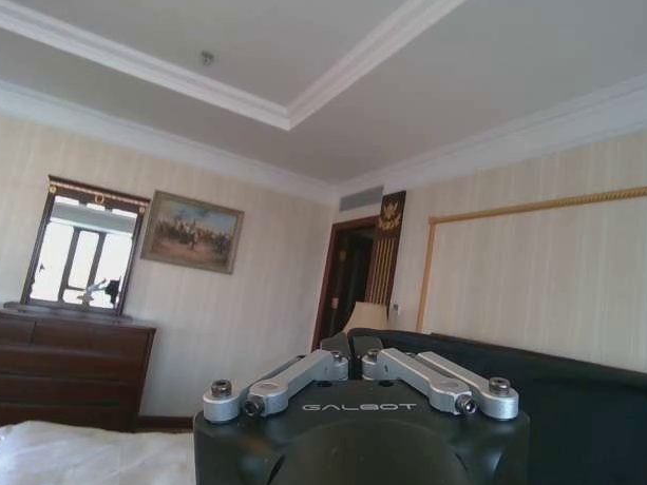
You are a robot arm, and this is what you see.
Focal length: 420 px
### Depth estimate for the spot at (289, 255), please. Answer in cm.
406.7 cm

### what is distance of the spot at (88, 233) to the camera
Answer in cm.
322.9 cm

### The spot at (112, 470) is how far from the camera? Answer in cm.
128.4 cm

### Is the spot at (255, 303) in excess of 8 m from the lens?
no

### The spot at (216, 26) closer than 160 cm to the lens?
no

